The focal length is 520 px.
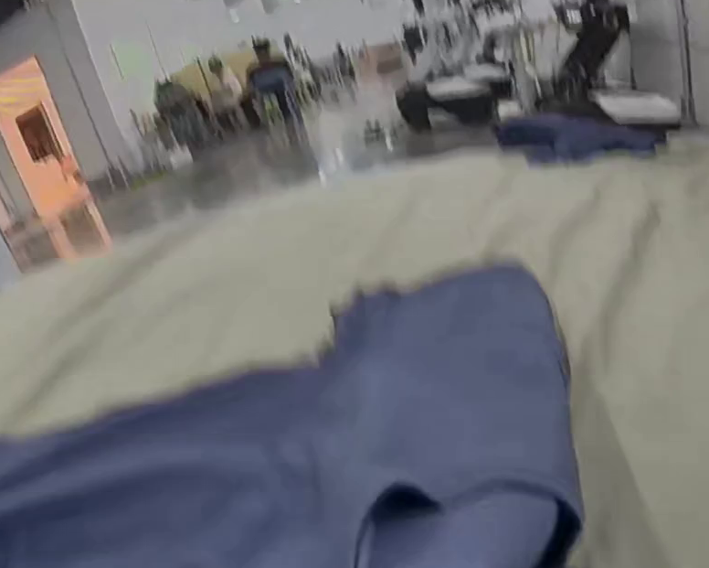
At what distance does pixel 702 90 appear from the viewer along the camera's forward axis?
2.809 m

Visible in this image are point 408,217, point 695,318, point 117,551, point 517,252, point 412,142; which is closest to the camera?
point 117,551

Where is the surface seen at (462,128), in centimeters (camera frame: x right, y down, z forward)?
(81.1, -122.1, 391.4)

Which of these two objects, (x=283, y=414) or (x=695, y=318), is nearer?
(x=283, y=414)

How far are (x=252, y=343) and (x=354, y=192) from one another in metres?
0.479

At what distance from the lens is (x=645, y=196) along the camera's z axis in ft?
2.039

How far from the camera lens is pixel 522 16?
12.446 ft

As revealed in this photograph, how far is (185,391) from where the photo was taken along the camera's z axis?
38.9 cm

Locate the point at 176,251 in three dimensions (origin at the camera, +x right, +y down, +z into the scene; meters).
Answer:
(-0.280, -0.060, 0.809)

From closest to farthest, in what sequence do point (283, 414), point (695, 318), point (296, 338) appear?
1. point (283, 414)
2. point (695, 318)
3. point (296, 338)

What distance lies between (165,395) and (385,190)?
1.803 feet

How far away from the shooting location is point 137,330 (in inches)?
21.84

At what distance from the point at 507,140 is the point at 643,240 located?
56.7 cm

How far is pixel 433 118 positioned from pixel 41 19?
569.2 cm

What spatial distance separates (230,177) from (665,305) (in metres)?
4.210

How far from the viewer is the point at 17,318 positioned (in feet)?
2.510

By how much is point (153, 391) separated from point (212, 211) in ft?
2.068

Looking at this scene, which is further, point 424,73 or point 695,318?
point 424,73

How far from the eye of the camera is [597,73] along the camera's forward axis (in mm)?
2350

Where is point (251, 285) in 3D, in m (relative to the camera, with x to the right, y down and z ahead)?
(-0.116, 0.000, 0.589)

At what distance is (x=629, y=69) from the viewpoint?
3.864 m

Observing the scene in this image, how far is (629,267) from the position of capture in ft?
1.476

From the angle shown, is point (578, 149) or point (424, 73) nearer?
point (578, 149)
